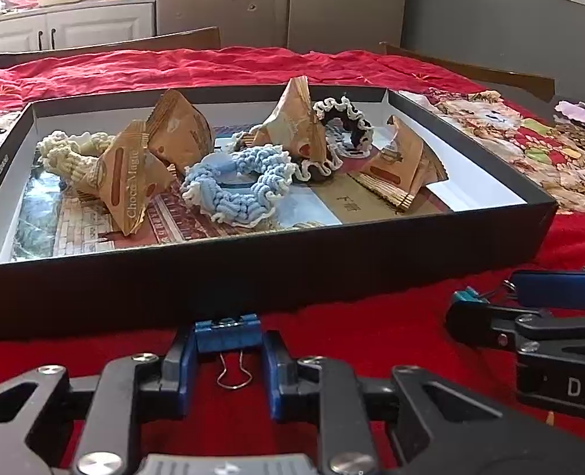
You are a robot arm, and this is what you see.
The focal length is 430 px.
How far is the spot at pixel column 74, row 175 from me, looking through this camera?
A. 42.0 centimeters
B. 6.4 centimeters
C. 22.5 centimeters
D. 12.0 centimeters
C. 22.5 centimeters
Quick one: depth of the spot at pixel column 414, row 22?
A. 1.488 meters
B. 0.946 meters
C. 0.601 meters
A. 1.488 meters
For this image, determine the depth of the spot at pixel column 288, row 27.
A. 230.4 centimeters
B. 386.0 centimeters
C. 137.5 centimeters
C. 137.5 centimeters
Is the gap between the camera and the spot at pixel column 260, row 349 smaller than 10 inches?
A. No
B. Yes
B. Yes
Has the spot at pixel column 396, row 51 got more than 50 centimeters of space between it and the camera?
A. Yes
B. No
A. Yes
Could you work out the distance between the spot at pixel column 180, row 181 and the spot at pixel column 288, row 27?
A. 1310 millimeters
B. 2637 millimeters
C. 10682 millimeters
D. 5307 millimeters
A. 1310 millimeters
